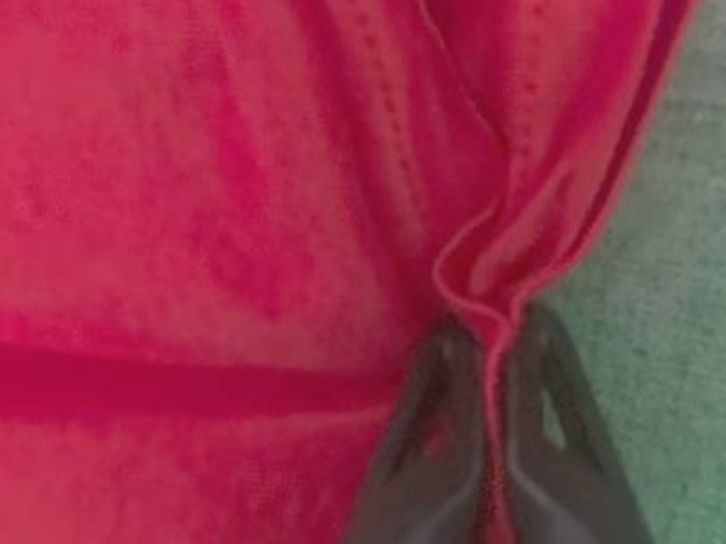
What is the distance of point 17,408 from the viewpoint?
110 millimetres

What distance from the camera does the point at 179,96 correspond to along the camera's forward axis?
0.311 ft

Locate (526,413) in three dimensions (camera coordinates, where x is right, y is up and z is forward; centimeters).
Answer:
(1.5, -1.3, 7.9)

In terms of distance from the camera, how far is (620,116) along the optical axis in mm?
80

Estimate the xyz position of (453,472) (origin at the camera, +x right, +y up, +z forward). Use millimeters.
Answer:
(8, -17, 75)

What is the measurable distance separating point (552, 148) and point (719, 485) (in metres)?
0.041

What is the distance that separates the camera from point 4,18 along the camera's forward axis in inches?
3.91

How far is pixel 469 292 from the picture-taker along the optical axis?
0.089m

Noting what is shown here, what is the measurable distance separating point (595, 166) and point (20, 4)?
6.4 cm

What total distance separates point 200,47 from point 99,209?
22 millimetres

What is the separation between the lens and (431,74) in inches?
3.33

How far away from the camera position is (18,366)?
0.111 m

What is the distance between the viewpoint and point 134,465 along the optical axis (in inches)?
4.21

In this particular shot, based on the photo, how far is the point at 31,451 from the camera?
0.362ft

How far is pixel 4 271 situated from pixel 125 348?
0.055 feet

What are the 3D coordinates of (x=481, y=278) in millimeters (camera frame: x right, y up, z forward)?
(12, -1, 88)
